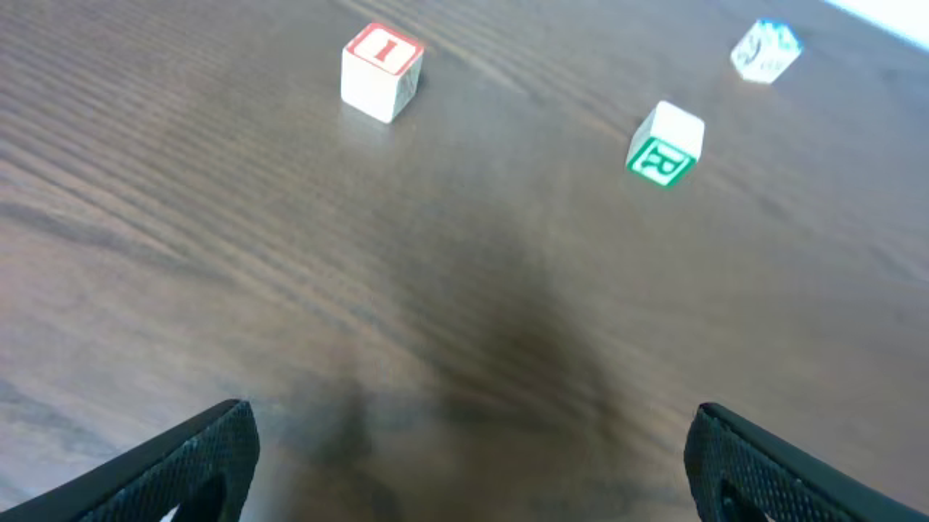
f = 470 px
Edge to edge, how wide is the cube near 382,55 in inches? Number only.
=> 1.6
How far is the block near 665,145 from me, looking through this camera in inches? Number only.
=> 10.0
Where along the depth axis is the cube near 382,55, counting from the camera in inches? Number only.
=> 8.9
